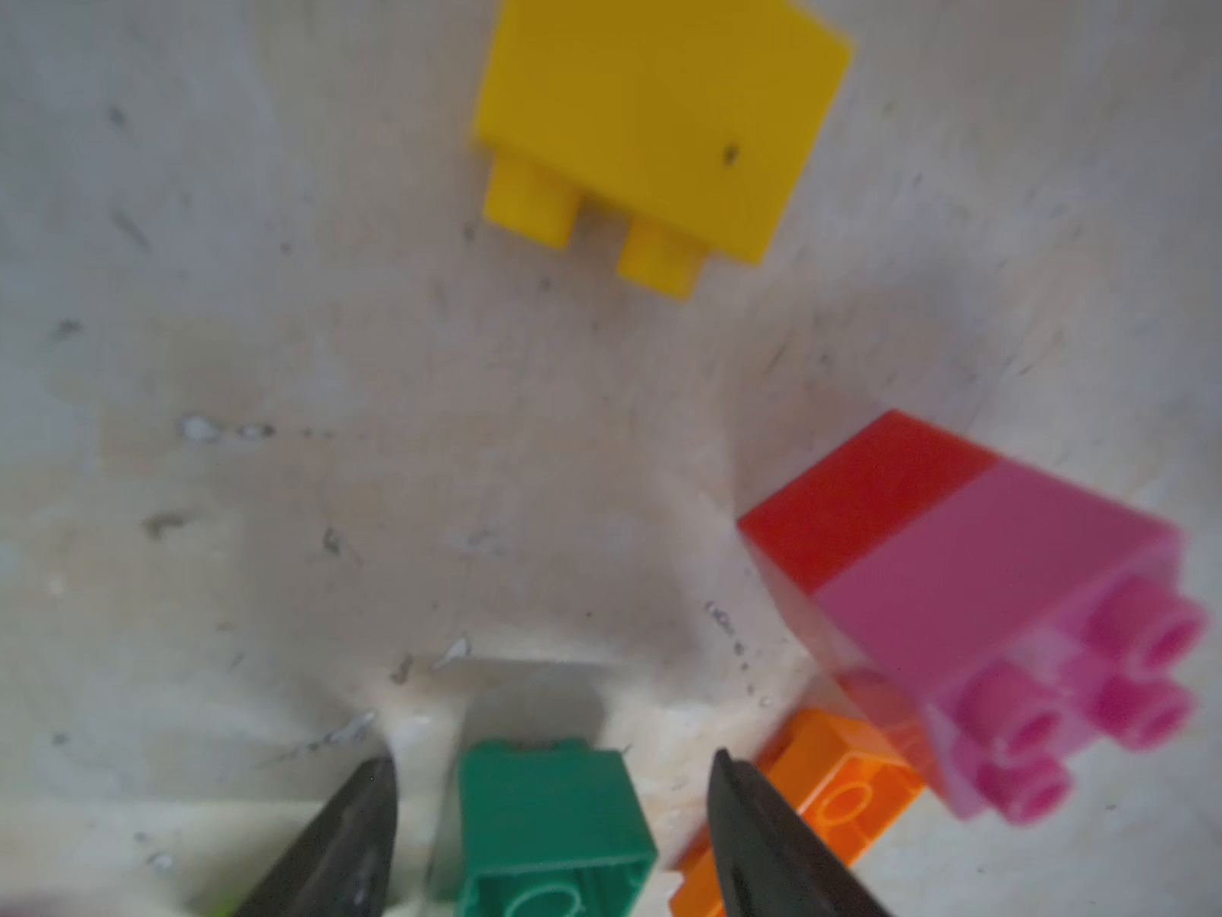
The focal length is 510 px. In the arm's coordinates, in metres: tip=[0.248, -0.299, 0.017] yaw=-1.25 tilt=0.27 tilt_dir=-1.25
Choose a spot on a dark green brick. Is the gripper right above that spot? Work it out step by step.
Dark green brick: at (551, 826)
Going straight down, the gripper lands at: (542, 777)
Error right in the picture ~ -0.003 m
Error up in the picture ~ 0.005 m (measured parallel to the ground, though from here the point appears below the landing spot)
Picture right, in the arm's axes = (cos(yaw), sin(yaw)) = (cos(-1.25), sin(-1.25)) = (0.315, -0.949)
Picture up, in the arm's axes = (-sin(yaw), cos(yaw)) = (0.949, 0.315)
Move = error right * picture right + error up * picture up = -0.003 * (0.315, -0.949) + 0.005 * (0.949, 0.315) = (0.004, 0.004) m
Target = tip + move = (0.248, -0.299) + (0.004, 0.004) = (0.252, -0.295) m
Distance to move = sqrt(0.004**2 + 0.004**2) = 0.006 m
Lined up (within 0.02 m)? 0.006 < 0.02, so yes
